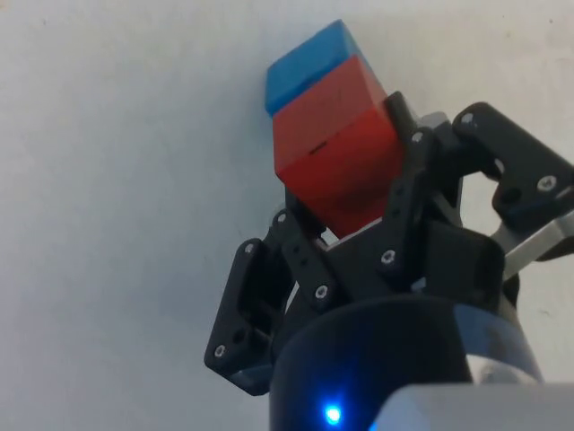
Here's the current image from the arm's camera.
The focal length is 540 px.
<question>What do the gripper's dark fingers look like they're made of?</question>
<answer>Black plastic or coated metal</answer>
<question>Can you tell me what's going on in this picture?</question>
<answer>A black robotic gripper is holding a red block next to a blue block over a pale, plain surface.</answer>
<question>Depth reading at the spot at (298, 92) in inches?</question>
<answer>I'd estimate 10.3 in.</answer>
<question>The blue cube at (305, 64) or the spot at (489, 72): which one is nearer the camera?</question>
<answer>the blue cube at (305, 64)</answer>
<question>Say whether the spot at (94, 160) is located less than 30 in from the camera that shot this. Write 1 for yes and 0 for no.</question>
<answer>1</answer>
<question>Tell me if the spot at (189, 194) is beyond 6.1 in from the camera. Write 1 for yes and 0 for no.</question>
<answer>1</answer>
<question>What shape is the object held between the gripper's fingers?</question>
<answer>A cube-like block</answer>
